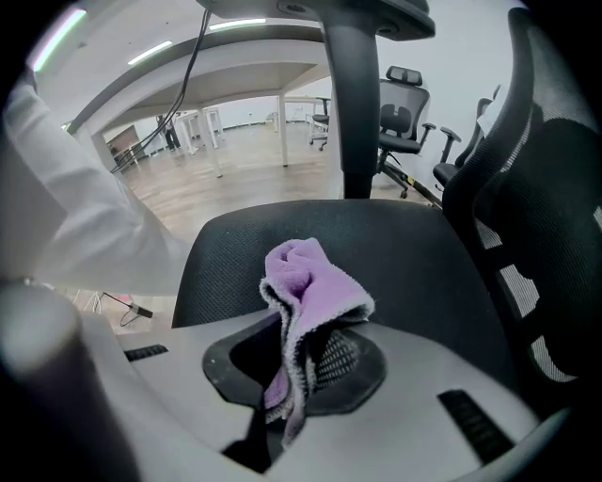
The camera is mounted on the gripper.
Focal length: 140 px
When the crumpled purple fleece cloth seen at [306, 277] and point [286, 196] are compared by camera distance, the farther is point [286, 196].
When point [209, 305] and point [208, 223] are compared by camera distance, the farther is point [208, 223].
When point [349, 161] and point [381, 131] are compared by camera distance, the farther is point [381, 131].
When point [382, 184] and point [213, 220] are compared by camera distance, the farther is point [382, 184].
